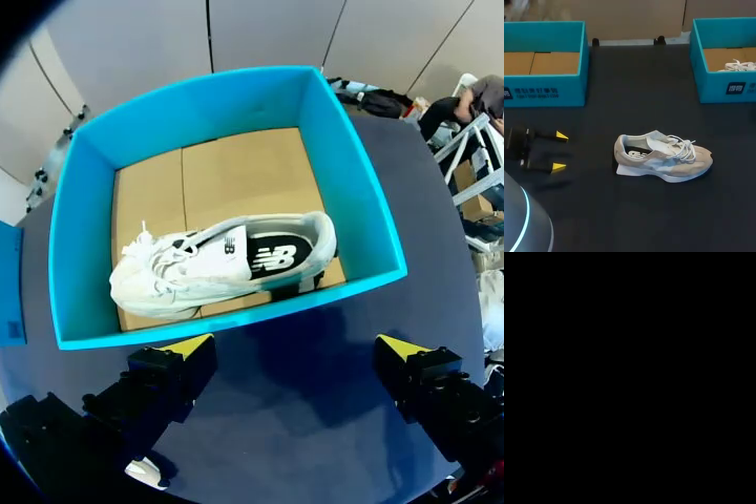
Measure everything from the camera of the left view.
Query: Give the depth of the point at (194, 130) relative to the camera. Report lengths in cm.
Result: The depth is 31.8 cm.
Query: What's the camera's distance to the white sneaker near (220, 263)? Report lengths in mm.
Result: Close to 203 mm.
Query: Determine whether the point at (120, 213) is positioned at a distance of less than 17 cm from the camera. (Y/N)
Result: N
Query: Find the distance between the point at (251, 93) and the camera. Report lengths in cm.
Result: Estimated at 26.4 cm.
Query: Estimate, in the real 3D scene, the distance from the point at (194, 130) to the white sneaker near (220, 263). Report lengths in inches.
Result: My estimate is 9.8 in.
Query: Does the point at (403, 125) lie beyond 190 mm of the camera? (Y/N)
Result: Y
